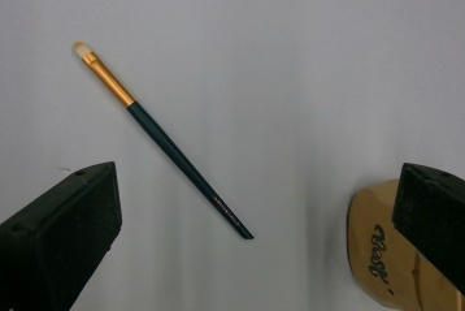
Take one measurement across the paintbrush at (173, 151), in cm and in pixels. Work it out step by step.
Physical size: about 15.3 cm
Edge pixels: (76, 43), (251, 238)
Apparent size = sqrt((251 - 76)^2 + (238 - 43)^2) = 262 px
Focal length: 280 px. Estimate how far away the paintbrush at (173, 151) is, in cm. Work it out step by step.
Depth = focal length * physical size / apparent size = 280 * 15.3 / 262 = 16.4 cm
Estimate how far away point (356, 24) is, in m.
0.212
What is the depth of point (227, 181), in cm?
18.0
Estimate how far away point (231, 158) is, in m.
0.181
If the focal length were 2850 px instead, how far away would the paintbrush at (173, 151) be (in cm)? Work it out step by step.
Depth = focal length * physical size / apparent size = 2850 * 15.3 / 262 = 166.4 cm
